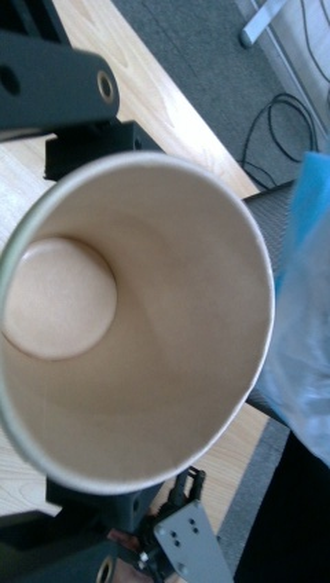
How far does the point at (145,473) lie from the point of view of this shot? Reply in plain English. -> Maybe 7.1 centimetres.
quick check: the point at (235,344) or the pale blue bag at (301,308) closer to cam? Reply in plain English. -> That's the point at (235,344).
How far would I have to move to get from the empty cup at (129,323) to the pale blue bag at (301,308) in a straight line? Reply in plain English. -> It's about 8.0 centimetres.
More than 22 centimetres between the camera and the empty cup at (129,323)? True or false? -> False
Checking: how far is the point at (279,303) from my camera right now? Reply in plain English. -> 14.7 centimetres from the camera.
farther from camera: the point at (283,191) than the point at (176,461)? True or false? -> True
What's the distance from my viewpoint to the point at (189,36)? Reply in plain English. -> The point at (189,36) sits about 116.9 centimetres away.
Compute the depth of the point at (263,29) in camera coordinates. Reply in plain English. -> It's roughly 132.9 centimetres from the lens.
